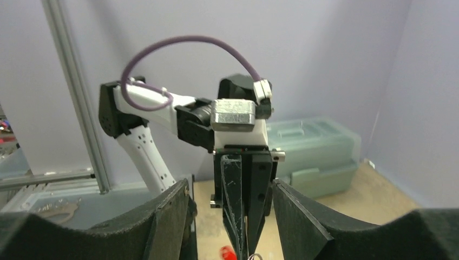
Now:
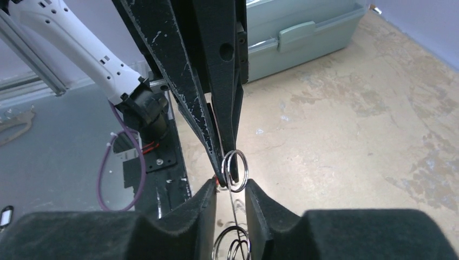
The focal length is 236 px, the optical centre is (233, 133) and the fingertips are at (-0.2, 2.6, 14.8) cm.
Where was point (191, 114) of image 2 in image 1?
[235, 225]
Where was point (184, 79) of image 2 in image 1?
[237, 206]
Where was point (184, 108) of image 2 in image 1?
[232, 221]
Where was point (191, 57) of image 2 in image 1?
[243, 195]
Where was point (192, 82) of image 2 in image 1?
[240, 208]
